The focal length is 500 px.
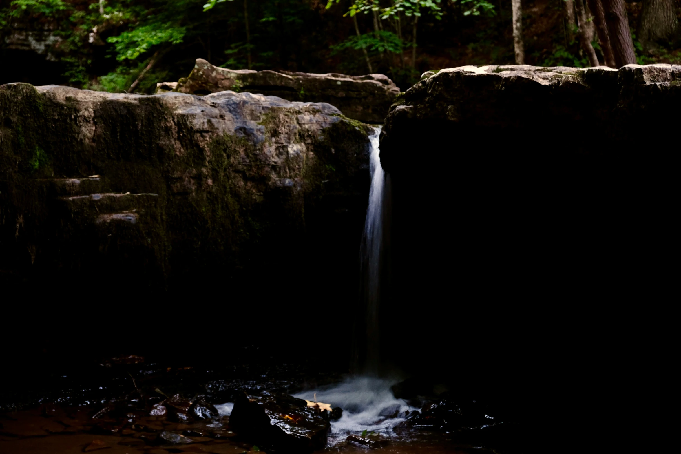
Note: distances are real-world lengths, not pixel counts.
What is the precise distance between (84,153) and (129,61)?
409 inches

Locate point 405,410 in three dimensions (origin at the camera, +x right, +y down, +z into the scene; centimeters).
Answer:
(61, 172, 469)

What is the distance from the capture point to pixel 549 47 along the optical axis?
1264 centimetres

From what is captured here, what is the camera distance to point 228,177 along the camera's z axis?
18.0ft

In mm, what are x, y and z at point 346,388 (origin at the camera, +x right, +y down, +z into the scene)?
(62, 1723, 5367)

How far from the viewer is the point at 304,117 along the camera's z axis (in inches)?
230

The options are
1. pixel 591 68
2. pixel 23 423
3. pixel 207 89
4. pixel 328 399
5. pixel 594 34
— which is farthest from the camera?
pixel 594 34

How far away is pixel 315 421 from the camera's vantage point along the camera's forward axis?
13.1ft

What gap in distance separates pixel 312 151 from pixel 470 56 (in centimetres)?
945

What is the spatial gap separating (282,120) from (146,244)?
2.01 m

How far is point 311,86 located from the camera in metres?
8.03

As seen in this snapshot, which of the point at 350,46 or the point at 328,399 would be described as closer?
the point at 328,399

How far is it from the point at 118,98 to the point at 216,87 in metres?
2.59

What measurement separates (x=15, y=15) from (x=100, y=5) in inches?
81.8

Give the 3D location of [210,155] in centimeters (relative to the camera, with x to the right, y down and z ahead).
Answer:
(-140, -77, 543)

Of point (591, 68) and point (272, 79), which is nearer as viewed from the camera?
point (591, 68)

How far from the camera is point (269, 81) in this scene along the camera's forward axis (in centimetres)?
783

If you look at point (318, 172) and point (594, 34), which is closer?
point (318, 172)

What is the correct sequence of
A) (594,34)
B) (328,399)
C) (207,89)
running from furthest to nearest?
1. (594,34)
2. (207,89)
3. (328,399)

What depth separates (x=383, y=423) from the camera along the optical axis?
4.46 m

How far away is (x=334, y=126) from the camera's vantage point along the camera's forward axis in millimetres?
5867

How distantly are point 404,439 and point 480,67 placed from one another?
10.3 ft

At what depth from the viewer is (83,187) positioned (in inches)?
195
